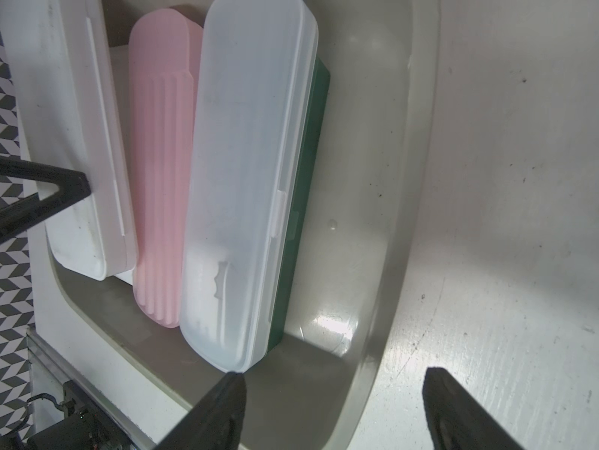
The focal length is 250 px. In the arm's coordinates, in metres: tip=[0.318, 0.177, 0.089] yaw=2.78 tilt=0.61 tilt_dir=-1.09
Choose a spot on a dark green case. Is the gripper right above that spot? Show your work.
Dark green case: pixel (293, 225)
Spot straight below the gripper: (371, 307)
Offset right in the image ≈ -0.046 m
Offset up in the image ≈ 0.049 m
Image right, in the arm's axes = (cos(yaw), sin(yaw)) = (cos(2.78), sin(2.78)) = (-0.935, 0.354)
Image up, in the arm's axes = (-sin(yaw), cos(yaw)) = (-0.354, -0.935)
Move = offset right · image right + offset up · image up = -0.046 · (-0.935, 0.354) + 0.049 · (-0.354, -0.935) = (0.026, -0.062) m
Target = tip + move = (0.318, 0.177) + (0.026, -0.062) = (0.344, 0.115) m
Distance to move = √(0.026² + (-0.062)²) = 0.067 m
Lined up (within 0.02 m)? 0.067 ≥ 0.02, so no
